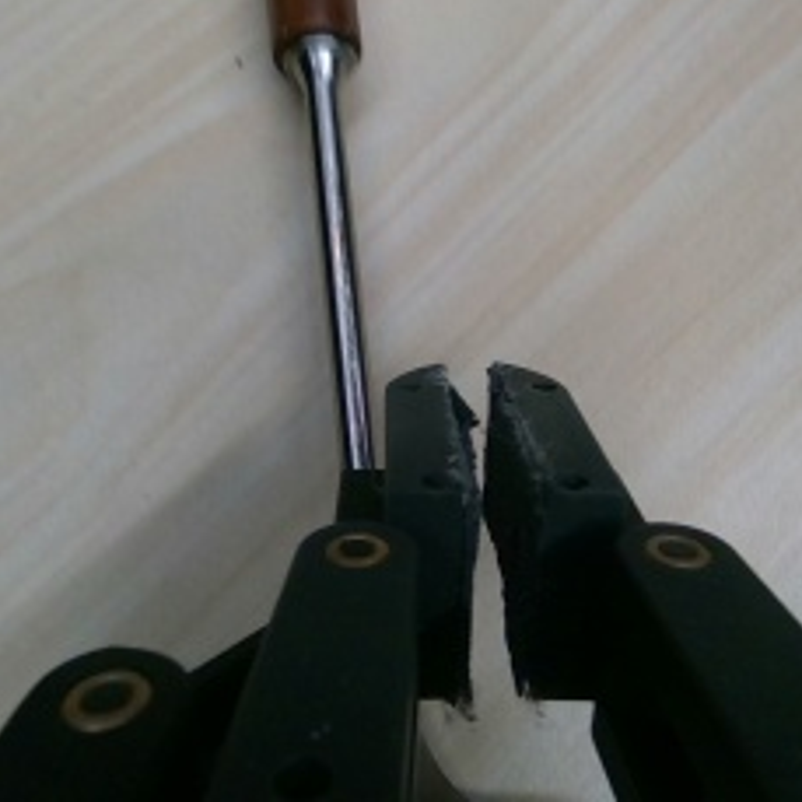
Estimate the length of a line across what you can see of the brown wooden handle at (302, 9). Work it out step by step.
Physical span ≈ 1.7 cm
Edges: (269, 12), (356, 5)
Span in the image = √((356 − 269)² + (12 − 5)²) = 87 px
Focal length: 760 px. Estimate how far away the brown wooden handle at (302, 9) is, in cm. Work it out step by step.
Distance from the camera = focal length × physical span / span in the image = 760 × 1.7 / 87 = 14.9 cm
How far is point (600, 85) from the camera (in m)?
0.16
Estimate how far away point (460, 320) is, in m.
0.14
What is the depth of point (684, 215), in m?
0.15
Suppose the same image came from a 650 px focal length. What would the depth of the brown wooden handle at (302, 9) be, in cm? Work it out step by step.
Distance from the camera = focal length × physical span / span in the image = 650 × 1.7 / 87 = 12.7 cm
